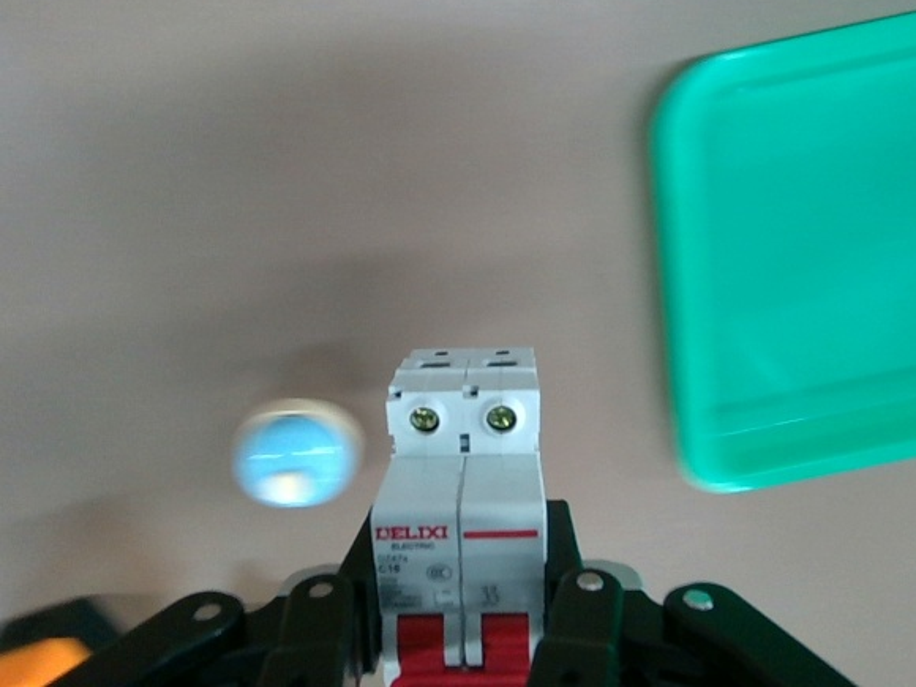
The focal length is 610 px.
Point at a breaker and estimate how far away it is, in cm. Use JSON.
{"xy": [465, 498], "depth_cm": 13.3}
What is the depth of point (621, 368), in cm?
37.4
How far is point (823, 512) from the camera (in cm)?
44.3
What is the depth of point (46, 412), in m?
0.354
